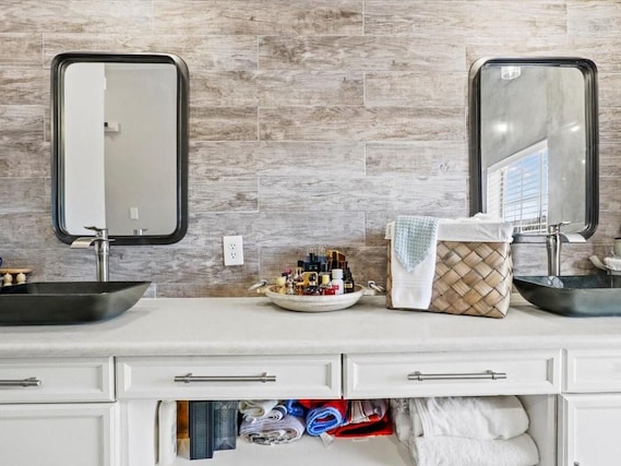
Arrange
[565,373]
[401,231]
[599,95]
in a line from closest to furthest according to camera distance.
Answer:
[565,373]
[401,231]
[599,95]

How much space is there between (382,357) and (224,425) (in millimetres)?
586

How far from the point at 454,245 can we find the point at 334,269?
0.45 metres

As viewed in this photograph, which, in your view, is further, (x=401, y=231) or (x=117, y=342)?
(x=401, y=231)

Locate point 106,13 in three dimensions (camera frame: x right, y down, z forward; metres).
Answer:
(-0.85, -0.91, 1.60)

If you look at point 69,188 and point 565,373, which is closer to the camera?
point 565,373

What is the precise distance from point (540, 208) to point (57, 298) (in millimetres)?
1810

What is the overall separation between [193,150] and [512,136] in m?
1.36

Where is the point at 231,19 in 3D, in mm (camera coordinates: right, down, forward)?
(-328, -898, 1592)

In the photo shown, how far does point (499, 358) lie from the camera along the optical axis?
101 centimetres

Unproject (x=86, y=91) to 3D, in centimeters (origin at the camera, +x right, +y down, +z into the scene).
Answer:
(-92, -59, 160)

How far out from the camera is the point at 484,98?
5.17ft

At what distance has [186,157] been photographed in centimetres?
159

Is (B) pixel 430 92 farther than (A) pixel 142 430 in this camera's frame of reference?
Yes

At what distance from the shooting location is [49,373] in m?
1.01

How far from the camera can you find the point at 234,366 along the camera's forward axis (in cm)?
102

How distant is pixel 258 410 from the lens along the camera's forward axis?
1.26 m

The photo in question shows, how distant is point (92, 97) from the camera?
1.60m

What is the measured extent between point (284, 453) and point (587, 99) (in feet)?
6.10

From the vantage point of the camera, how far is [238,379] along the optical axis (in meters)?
1.01

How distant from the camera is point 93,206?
1.60 meters

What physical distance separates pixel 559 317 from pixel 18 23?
7.67 ft

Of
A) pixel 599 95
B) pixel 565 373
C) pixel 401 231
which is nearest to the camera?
pixel 565 373
